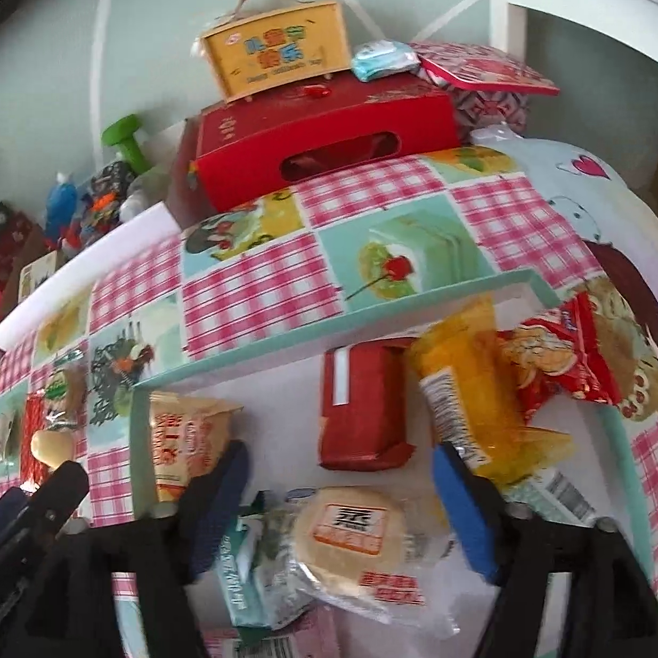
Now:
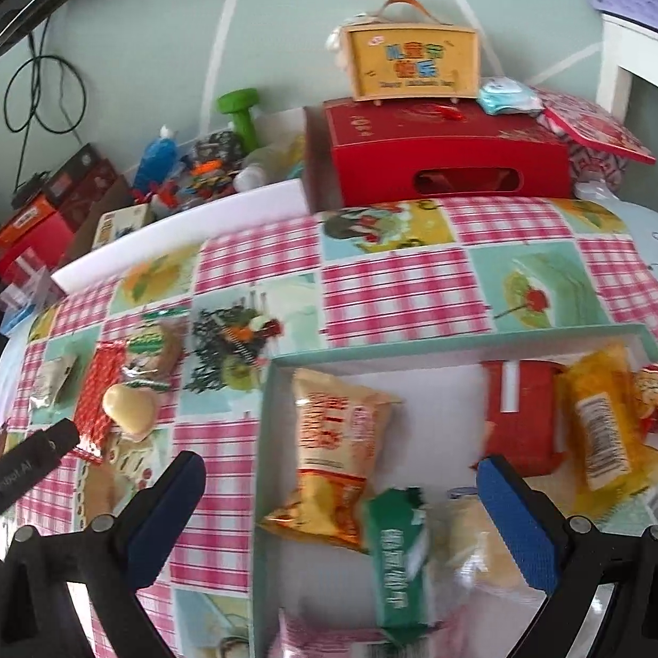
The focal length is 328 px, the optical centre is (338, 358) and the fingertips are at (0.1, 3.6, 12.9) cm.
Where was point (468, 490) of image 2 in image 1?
[300, 492]
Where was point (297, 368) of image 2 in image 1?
[153, 391]
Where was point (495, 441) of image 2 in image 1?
[327, 438]
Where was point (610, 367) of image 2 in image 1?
[469, 332]
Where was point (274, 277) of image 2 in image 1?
[146, 304]
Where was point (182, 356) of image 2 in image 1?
[85, 394]
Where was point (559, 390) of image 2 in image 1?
[408, 369]
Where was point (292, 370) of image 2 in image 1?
[149, 394]
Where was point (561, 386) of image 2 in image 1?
[409, 364]
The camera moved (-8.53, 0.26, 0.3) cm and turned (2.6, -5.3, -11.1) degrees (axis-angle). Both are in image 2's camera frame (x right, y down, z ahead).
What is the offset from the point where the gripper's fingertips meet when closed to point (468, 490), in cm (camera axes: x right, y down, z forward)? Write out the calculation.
In image 1: (300, 492)
Lens distortion: too large to triangulate
Estimated depth ≈ 15.1 cm
Right of the camera ≈ 6.8 cm
Down from the camera ≈ 6.9 cm
From the fingertips = (right, down, depth) - fingertips = (6.8, 6.9, 15.1) - (0.1, 3.6, 12.9) = (6.7, 3.3, 2.2) cm
Between the fingers? no
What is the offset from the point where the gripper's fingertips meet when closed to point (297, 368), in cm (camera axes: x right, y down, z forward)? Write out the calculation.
In image 1: (153, 391)
Lens distortion: too large to triangulate
Estimated depth ≈ 21.6 cm
Right of the camera = (x - centre x) × depth / focal length = (297 - 338) × 21.6 / 328 = -2.7 cm
Down from the camera = (y - centre y) × depth / focal length = (368 - 358) × 21.6 / 328 = 0.7 cm
From the fingertips = (right, down, depth) - fingertips = (-2.7, 0.7, 21.6) - (0.1, 3.6, 12.9) = (-2.8, -2.9, 8.7) cm
Between the fingers? no
